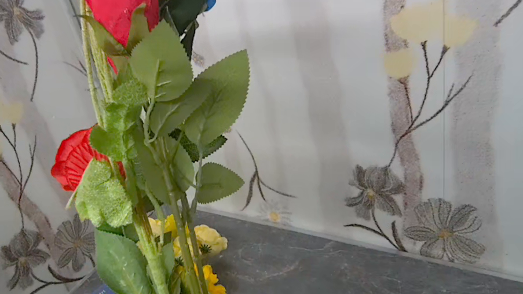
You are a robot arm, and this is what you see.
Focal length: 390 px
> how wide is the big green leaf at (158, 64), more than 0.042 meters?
No.
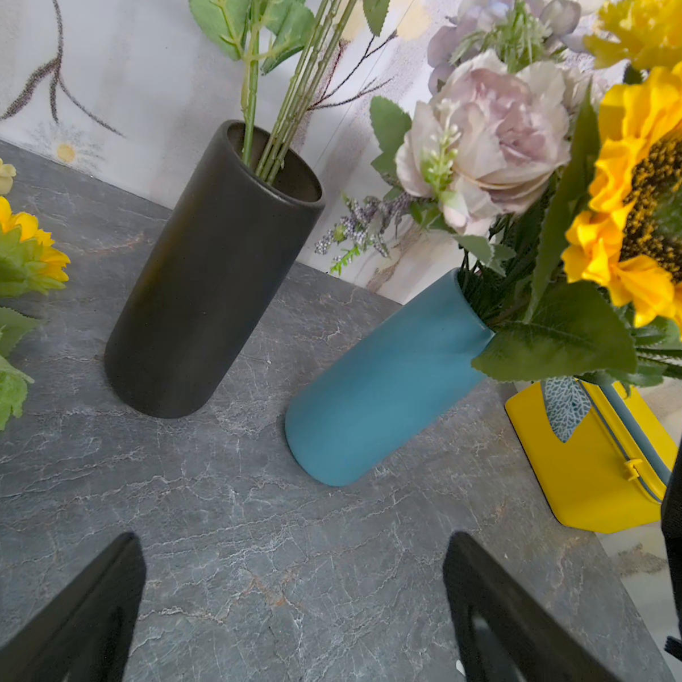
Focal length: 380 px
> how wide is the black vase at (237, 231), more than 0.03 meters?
Yes.
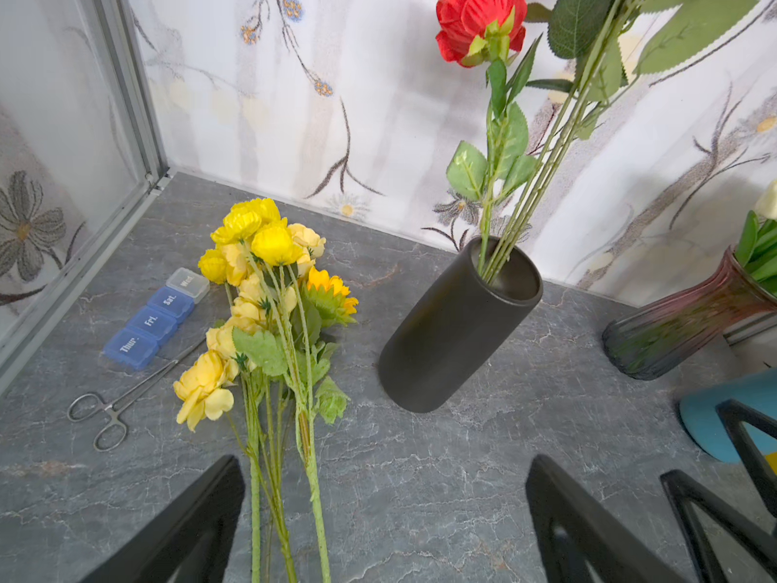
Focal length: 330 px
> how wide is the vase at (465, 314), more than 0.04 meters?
Yes.
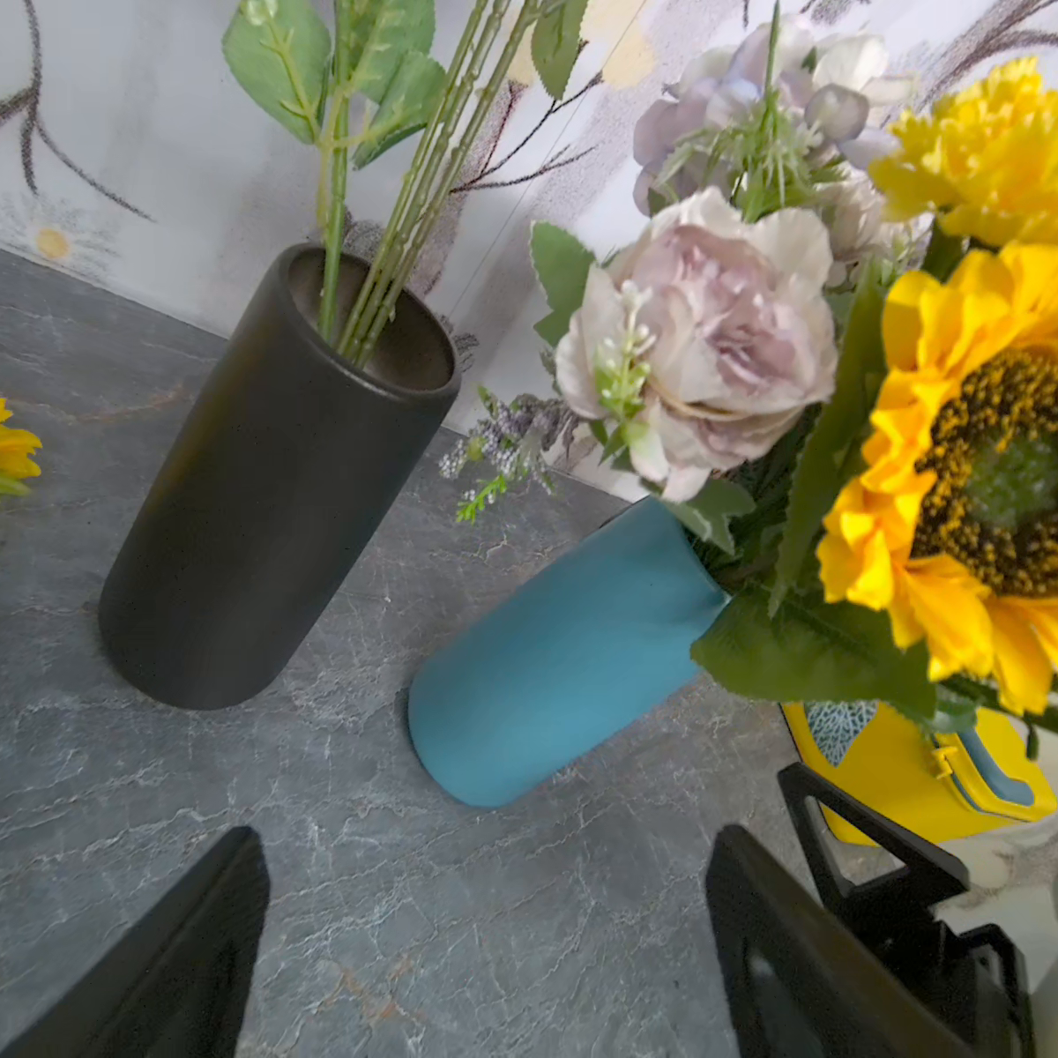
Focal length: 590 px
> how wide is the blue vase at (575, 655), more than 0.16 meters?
No.
